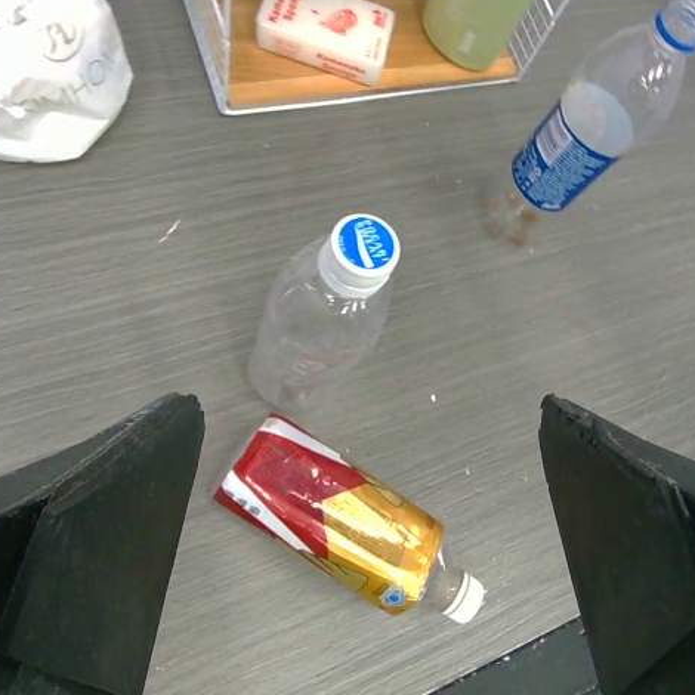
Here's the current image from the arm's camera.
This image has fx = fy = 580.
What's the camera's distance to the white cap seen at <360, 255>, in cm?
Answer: 23.6 cm
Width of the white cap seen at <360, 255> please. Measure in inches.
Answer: 1.1 in
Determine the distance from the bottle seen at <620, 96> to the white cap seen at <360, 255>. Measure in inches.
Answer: 9.5 in
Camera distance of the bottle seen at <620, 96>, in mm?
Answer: 370 mm
